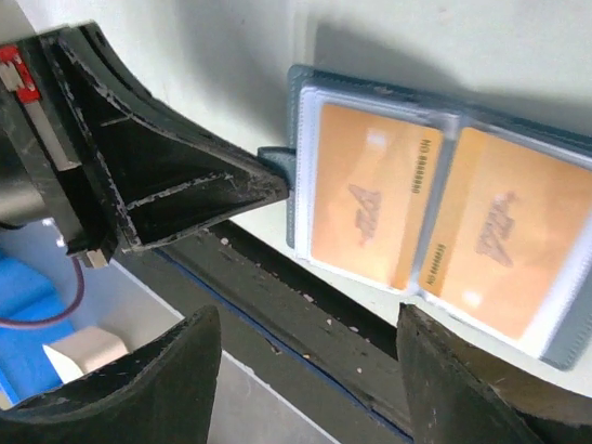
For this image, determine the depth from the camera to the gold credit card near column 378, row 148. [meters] 0.203
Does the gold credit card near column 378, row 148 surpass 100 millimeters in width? no
